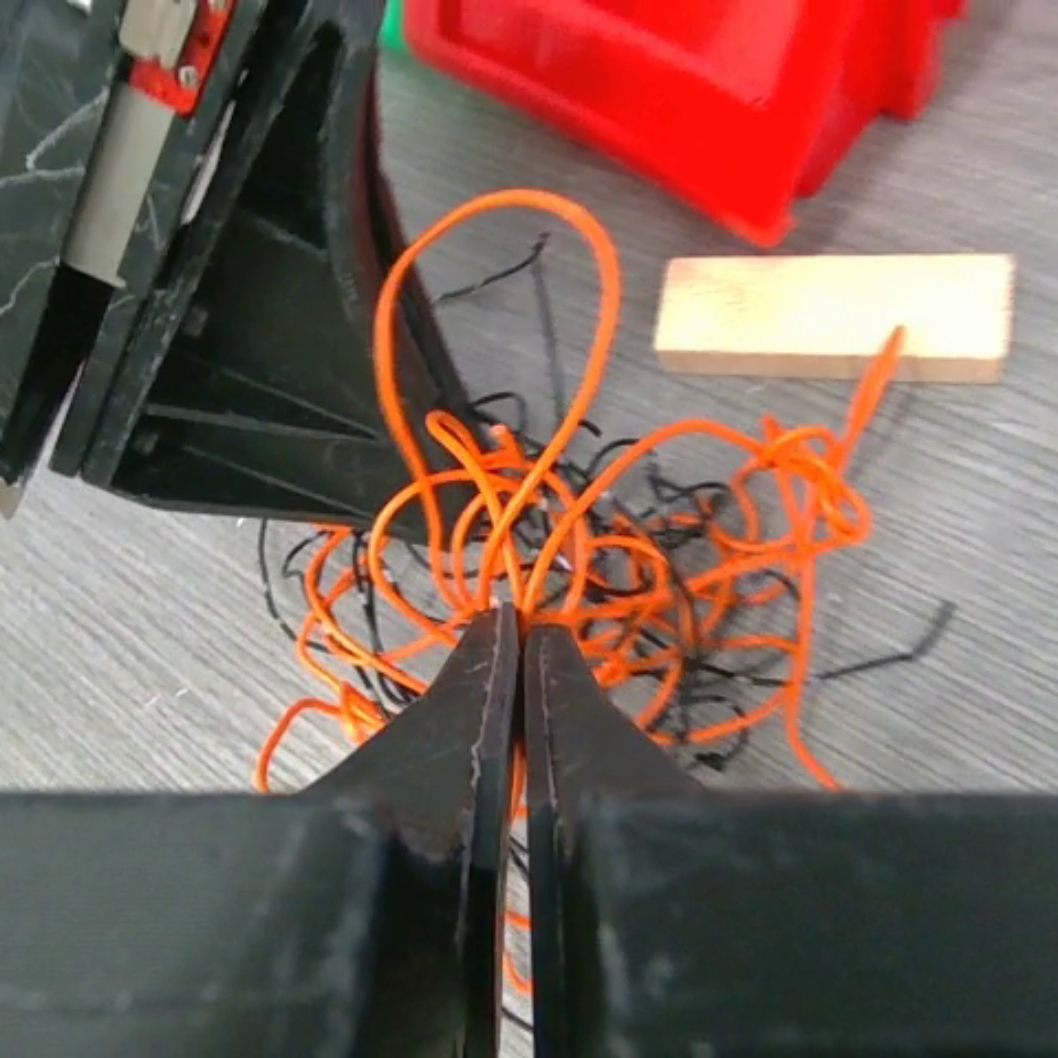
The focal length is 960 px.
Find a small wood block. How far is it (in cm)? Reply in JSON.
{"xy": [834, 316], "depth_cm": 20.9}
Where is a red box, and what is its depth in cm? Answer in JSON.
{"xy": [704, 67], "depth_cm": 20.1}
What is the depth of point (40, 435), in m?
0.154
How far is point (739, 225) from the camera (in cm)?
20.8
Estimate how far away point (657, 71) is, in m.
0.207
